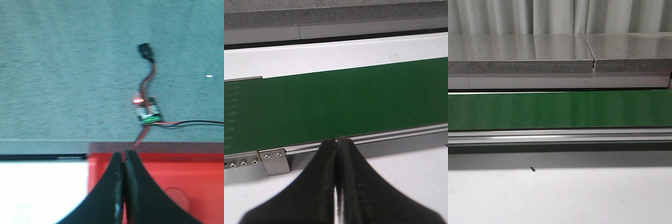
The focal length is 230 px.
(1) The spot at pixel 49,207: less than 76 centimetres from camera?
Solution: Yes
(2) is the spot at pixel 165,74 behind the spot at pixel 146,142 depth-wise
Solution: Yes
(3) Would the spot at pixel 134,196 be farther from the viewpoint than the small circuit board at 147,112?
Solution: No
